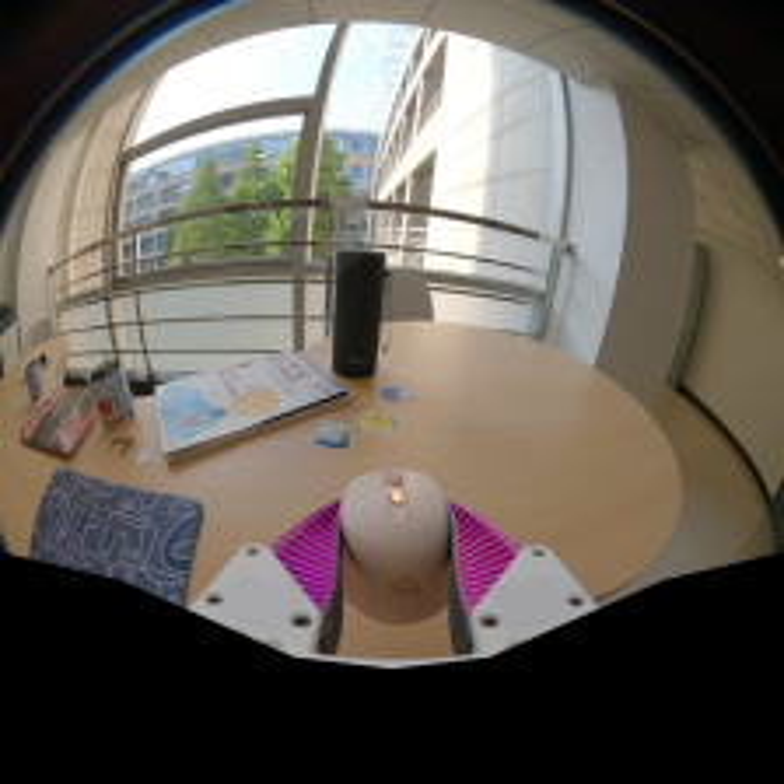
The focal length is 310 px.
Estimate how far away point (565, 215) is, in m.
1.464
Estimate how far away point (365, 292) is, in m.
0.460
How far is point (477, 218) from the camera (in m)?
1.435
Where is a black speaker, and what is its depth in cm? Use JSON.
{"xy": [362, 274], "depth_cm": 44.8}
